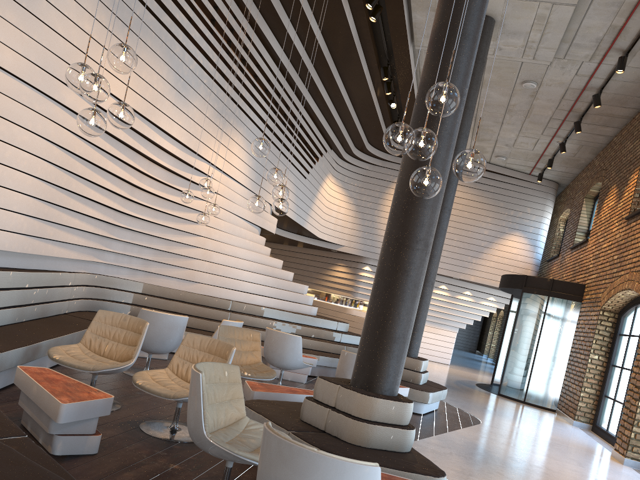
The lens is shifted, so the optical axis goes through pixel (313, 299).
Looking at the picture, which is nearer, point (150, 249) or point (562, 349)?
point (150, 249)

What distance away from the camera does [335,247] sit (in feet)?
53.6

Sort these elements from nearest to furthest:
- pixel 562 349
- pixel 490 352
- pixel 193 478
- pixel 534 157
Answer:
1. pixel 193 478
2. pixel 562 349
3. pixel 534 157
4. pixel 490 352

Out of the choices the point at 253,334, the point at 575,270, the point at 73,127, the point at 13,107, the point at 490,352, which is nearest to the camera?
the point at 13,107

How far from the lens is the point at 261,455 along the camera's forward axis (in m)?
2.29

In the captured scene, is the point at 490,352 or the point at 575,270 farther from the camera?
the point at 490,352

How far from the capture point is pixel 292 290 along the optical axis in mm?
10186

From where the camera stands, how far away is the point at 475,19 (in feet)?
13.4

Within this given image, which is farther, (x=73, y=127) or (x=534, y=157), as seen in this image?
(x=534, y=157)

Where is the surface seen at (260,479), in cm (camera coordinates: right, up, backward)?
(-22, -74, -227)

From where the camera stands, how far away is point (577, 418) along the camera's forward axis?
33.4ft

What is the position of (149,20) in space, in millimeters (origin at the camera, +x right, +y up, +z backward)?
(-1802, 3063, -6057)

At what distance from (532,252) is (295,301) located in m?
9.31

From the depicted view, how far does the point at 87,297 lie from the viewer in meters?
7.59

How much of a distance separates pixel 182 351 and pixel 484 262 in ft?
43.7

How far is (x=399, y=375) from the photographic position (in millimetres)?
4169

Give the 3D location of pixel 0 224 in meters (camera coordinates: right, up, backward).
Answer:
(-2.70, 0.65, -4.75)

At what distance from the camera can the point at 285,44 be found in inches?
375

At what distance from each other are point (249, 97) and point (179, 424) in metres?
6.17

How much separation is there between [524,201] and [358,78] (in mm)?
7571

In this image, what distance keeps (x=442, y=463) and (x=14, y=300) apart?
173 inches

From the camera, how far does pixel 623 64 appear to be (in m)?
8.64

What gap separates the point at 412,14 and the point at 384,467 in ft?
25.5
